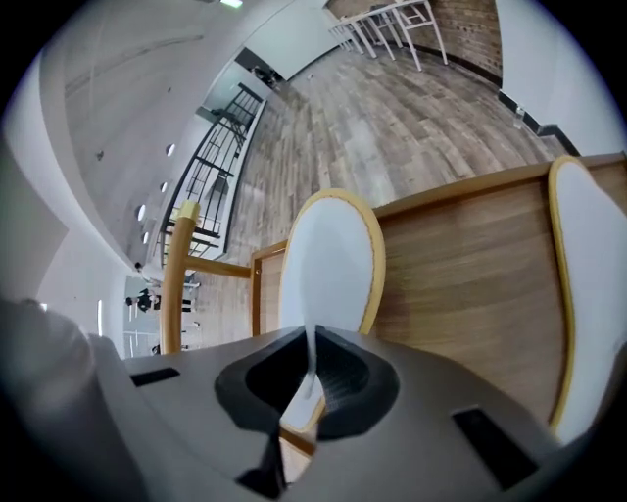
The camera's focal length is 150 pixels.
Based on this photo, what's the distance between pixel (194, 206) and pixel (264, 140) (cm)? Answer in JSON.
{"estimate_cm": 322.9}
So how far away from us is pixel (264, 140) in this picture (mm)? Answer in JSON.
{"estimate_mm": 2419}
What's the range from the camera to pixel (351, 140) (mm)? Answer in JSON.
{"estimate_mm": 1052}
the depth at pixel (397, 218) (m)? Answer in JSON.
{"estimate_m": 0.122}
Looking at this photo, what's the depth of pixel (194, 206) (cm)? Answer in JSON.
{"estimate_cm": 17.7}
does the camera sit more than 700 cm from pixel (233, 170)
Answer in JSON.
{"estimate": false}
